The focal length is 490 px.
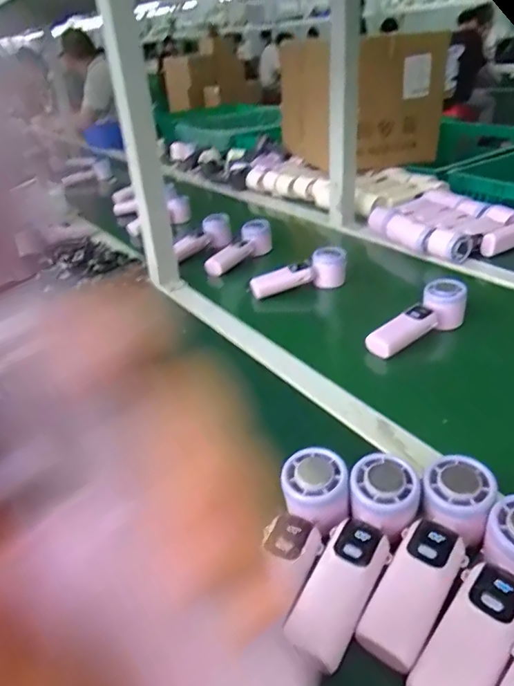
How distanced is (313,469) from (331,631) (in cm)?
12.3

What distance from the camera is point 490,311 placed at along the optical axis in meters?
0.761

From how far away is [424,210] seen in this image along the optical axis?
3.413 feet

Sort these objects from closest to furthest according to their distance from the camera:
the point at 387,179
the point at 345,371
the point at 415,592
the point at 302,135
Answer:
the point at 415,592 → the point at 345,371 → the point at 387,179 → the point at 302,135

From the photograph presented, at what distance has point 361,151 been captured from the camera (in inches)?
48.70

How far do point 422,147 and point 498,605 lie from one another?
1256mm

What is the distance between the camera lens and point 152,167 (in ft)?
2.596

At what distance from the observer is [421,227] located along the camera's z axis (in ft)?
3.009

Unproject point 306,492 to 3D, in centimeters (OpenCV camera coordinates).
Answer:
(4.1, 12.3, 40.5)

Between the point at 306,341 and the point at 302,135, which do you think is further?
the point at 302,135

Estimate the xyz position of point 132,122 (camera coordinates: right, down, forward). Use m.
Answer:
(-0.186, -0.329, 0.733)

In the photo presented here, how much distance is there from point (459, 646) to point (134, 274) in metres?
0.816

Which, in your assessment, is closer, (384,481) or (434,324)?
(384,481)

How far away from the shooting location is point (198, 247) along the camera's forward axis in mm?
1046

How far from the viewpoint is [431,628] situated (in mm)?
337

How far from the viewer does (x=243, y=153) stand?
5.438ft

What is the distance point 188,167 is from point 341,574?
157.8 cm

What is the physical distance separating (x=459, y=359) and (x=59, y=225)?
3.559 feet

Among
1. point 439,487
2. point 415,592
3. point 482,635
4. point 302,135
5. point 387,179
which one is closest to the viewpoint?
point 482,635

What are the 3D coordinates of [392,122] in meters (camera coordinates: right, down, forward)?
(0.343, -0.557, 1.243)

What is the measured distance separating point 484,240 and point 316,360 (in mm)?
442

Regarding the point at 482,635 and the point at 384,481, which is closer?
the point at 482,635

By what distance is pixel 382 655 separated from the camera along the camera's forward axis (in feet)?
1.078
